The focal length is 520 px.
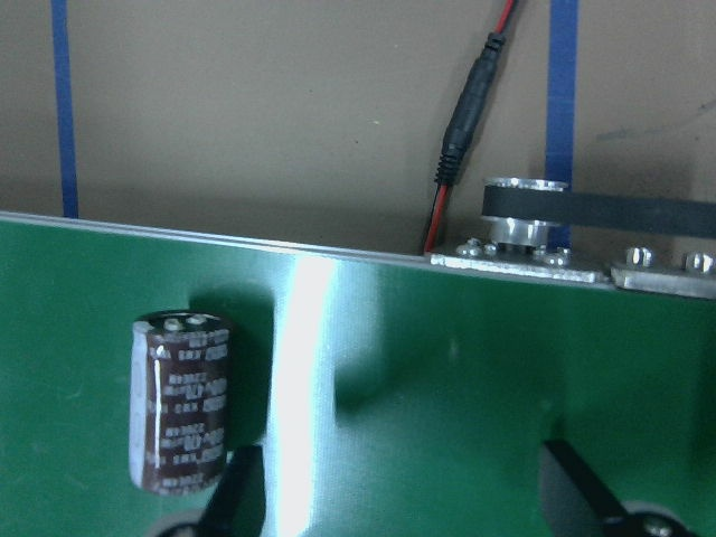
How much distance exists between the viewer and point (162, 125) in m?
0.255

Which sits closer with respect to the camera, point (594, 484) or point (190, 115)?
point (594, 484)

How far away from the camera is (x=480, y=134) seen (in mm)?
210

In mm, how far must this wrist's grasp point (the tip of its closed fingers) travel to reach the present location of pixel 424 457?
9

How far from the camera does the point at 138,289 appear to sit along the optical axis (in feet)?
0.618

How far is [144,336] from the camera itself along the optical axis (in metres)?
0.161

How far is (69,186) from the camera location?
0.275m

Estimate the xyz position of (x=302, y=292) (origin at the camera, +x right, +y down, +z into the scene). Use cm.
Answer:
(-2.0, 0.9, 16.8)

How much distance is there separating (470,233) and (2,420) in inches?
8.32

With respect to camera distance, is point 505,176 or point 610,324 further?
point 505,176

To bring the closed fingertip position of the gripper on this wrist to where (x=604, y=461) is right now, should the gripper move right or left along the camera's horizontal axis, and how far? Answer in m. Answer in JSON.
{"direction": "right", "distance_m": 0.057}

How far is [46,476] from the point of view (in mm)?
212

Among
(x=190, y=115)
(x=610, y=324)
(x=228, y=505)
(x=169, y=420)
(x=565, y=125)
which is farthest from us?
(x=190, y=115)

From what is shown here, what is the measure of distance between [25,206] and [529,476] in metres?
0.293

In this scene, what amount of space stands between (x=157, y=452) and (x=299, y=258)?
0.076 meters

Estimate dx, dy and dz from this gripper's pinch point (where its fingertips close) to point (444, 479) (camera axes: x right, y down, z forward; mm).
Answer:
(14, 7, 2)

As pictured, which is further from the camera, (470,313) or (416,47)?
(416,47)

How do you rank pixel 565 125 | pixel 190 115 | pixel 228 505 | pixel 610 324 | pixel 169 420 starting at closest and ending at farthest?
1. pixel 228 505
2. pixel 610 324
3. pixel 169 420
4. pixel 565 125
5. pixel 190 115

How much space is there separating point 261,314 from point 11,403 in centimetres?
12.5

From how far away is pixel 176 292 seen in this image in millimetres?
184

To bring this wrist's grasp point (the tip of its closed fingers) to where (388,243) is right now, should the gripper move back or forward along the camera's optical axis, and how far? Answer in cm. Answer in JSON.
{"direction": "forward", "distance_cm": 6.7}

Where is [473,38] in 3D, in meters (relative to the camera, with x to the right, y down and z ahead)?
(0.044, -0.091, 0.207)

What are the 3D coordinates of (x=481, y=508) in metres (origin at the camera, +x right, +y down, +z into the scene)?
(0.036, 0.075, 0.159)

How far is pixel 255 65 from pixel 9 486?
21.3 centimetres

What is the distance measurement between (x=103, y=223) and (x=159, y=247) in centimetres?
10.0

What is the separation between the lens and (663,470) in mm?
142

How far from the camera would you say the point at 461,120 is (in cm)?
20.3
